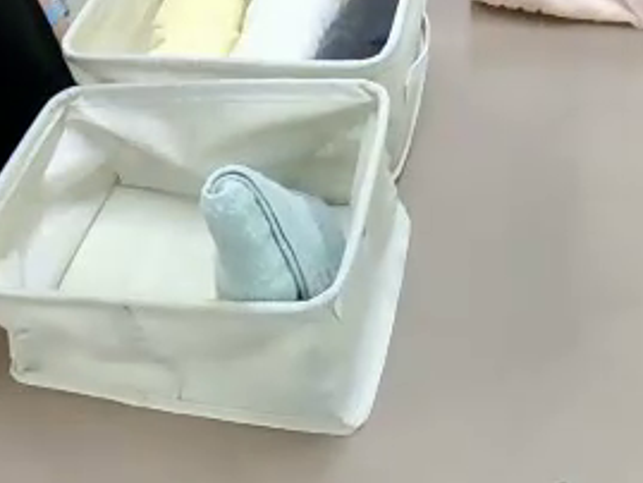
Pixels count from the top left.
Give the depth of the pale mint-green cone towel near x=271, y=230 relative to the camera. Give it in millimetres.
505 millimeters
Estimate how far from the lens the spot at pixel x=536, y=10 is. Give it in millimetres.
862 millimeters
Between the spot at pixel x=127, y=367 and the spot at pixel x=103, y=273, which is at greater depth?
the spot at pixel x=103, y=273
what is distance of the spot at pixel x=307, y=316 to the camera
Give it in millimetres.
489 millimeters
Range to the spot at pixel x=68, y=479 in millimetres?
574 millimeters
